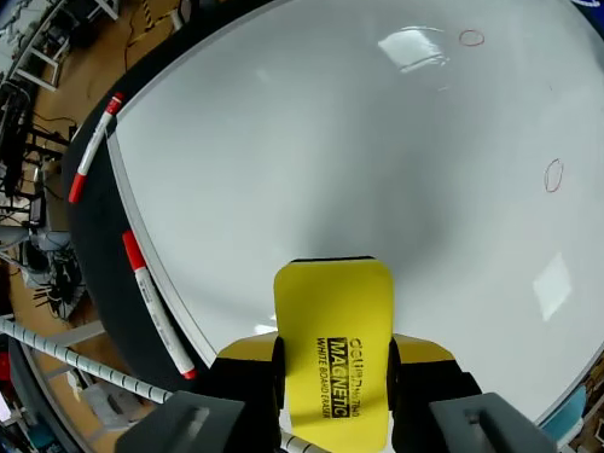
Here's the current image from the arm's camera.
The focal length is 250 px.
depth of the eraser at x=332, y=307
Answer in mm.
approximately 91 millimeters
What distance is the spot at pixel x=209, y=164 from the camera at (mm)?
approximately 194 millimeters
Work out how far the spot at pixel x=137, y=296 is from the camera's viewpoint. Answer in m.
approximately 0.203 meters
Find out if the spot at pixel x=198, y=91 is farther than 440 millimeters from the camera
nope
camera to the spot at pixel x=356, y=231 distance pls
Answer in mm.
approximately 175 millimeters
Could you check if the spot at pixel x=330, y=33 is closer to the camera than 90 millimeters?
nope
